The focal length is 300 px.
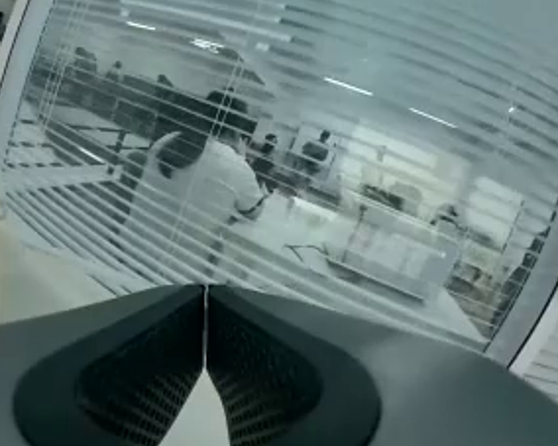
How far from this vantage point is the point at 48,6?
1.301 ft

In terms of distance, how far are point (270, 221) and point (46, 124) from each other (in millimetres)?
489

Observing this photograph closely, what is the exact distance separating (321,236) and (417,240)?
0.125 meters

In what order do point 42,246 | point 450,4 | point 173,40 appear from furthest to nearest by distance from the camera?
point 42,246 > point 173,40 > point 450,4

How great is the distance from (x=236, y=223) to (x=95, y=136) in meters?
0.301

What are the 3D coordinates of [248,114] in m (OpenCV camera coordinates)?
(-0.039, -0.149, 0.395)

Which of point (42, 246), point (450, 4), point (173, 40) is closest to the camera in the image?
point (450, 4)

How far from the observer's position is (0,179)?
1.643 feet

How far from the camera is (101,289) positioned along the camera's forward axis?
468 mm

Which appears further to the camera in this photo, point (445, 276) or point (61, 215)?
point (61, 215)

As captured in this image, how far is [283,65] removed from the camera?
0.372 m

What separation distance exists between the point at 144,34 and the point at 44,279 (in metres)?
0.457

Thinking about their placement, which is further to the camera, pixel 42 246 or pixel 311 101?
pixel 42 246

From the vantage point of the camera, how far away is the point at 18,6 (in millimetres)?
379

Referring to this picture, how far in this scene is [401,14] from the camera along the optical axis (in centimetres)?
32.9

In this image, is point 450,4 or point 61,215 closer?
point 450,4

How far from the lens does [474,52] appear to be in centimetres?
32.5

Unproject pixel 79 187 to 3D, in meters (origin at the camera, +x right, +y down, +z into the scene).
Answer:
(-0.362, -0.050, 0.467)

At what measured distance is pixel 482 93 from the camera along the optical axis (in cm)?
33.6

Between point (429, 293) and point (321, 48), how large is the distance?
35.8cm

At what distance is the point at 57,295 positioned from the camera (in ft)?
1.324

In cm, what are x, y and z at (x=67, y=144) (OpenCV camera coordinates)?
(-39.8, -13.3, 45.8)

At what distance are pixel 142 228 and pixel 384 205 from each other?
364 mm
